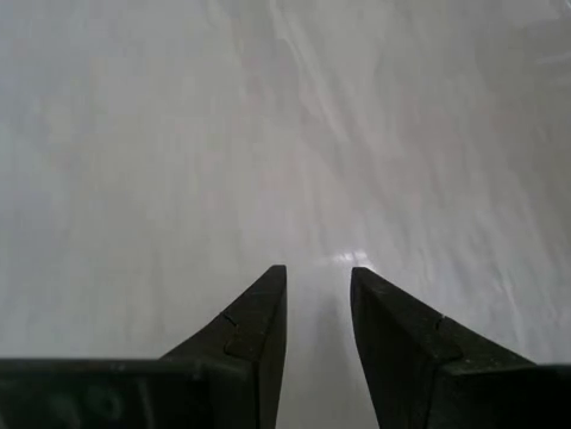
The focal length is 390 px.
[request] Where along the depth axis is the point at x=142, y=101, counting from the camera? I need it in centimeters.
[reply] About 17.1 cm.
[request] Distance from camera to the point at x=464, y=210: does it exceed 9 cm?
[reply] Yes.
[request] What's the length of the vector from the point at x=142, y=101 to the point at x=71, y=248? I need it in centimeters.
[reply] About 7.0 cm.
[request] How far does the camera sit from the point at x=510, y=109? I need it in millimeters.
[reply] About 166 mm.
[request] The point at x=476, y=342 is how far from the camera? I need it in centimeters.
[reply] About 6.3 cm.
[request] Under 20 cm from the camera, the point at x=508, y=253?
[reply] Yes.
